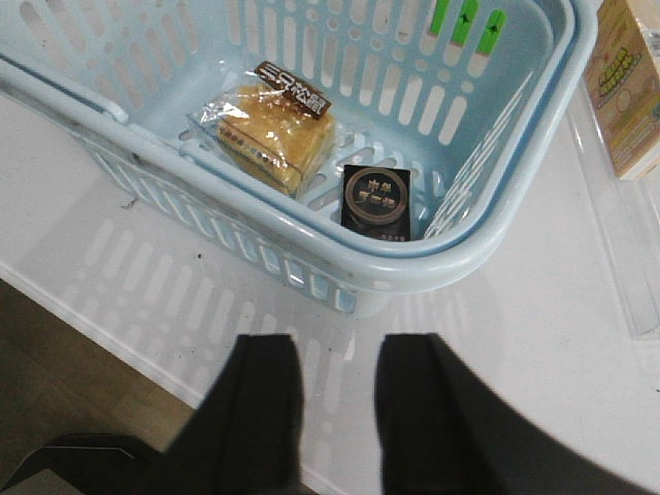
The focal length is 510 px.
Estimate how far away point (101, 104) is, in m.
0.239
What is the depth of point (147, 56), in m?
0.411
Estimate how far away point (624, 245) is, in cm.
42.9
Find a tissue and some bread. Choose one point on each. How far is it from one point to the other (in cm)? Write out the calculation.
Tissue: pixel (377, 200), depth: about 39.6 cm
Bread: pixel (271, 129), depth: about 39.9 cm
Difference across the image: about 10.0 cm
Depth difference = 39.9 - 39.6 = 0.3 cm
Straight-line distance = sqrt(difference across the image^2 + depth difference^2) = sqrt(10.0^2 + 0.3^2) = 10.0 cm
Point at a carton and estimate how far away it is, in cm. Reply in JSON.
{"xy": [627, 88], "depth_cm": 43.1}
